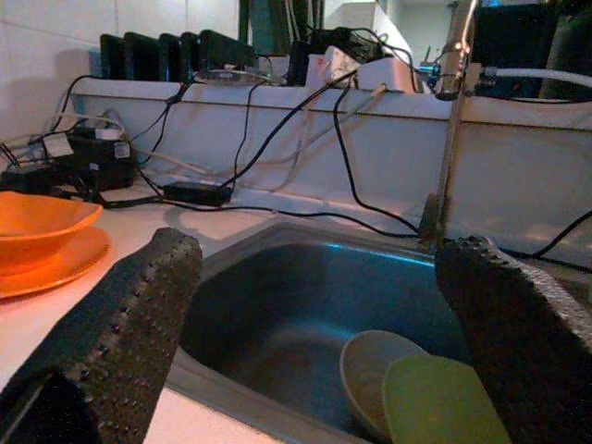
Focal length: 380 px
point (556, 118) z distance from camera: 49 cm
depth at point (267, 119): 69 cm
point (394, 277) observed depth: 56 cm
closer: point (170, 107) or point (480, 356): point (480, 356)
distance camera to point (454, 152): 53 cm
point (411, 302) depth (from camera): 55 cm
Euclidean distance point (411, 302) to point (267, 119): 40 cm
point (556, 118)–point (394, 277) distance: 30 cm
